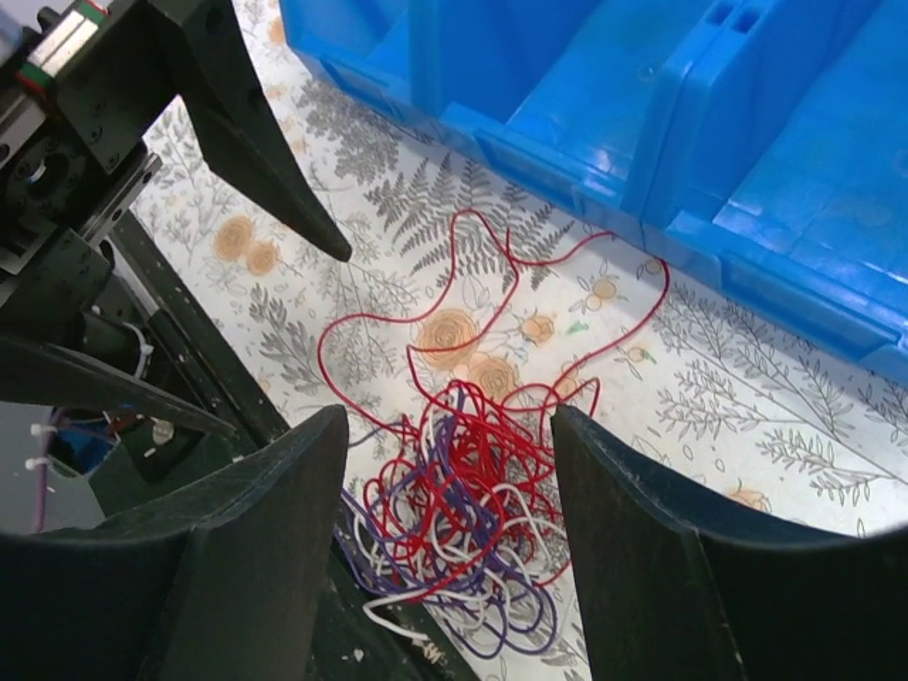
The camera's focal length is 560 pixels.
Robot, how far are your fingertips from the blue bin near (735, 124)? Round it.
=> About 0.20 metres
